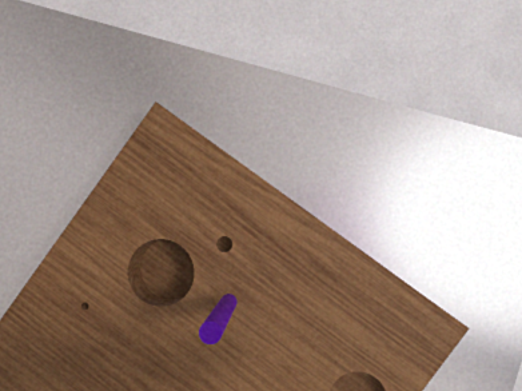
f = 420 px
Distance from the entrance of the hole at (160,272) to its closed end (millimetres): 22 mm
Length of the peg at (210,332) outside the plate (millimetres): 64 mm
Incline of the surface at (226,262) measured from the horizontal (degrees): 0°
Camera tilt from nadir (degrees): 5°
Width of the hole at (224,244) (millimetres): 8 mm
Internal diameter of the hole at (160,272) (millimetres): 35 mm
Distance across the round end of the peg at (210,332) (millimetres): 9 mm
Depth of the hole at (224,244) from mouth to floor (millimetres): 8 mm
